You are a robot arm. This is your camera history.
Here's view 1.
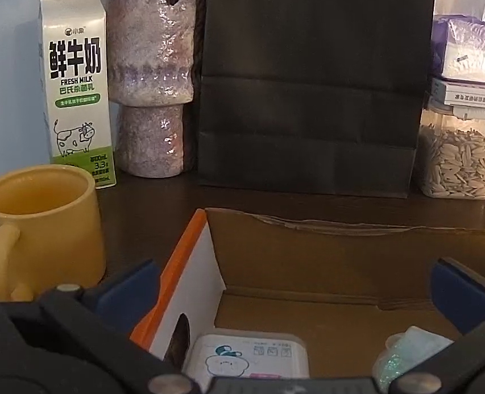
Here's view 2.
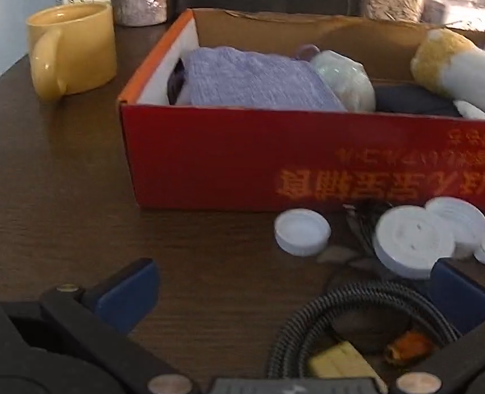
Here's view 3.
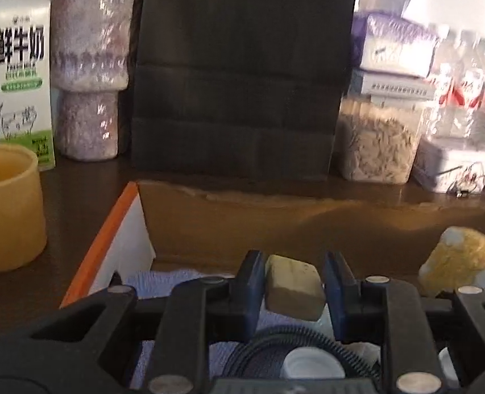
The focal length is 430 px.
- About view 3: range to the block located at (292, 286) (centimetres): 13
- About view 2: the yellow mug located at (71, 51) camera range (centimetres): 37
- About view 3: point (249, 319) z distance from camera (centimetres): 10
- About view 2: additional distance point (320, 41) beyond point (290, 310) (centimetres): 20
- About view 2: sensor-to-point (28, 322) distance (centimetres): 9
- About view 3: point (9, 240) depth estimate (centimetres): 30
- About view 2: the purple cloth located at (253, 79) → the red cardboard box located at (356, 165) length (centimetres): 11
